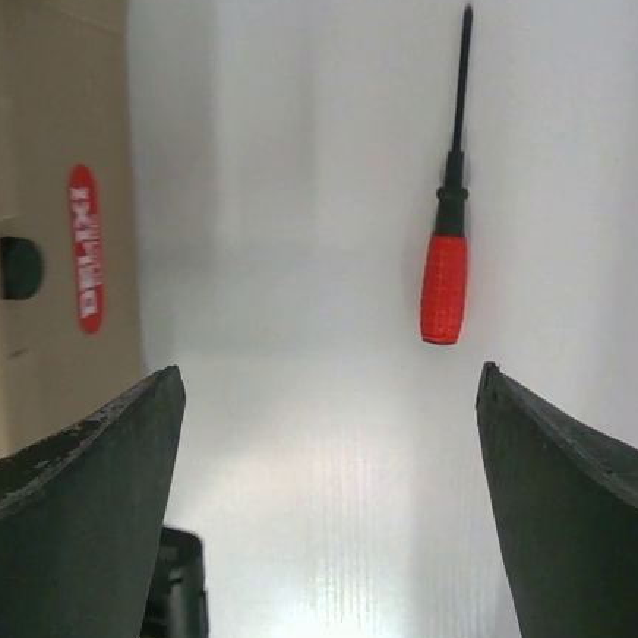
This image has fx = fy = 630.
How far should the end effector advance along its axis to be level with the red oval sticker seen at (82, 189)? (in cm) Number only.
14.2
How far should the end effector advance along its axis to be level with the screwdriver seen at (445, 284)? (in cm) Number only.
12.9
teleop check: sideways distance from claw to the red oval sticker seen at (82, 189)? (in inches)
4.5 left
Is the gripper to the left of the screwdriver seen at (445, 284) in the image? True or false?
True.
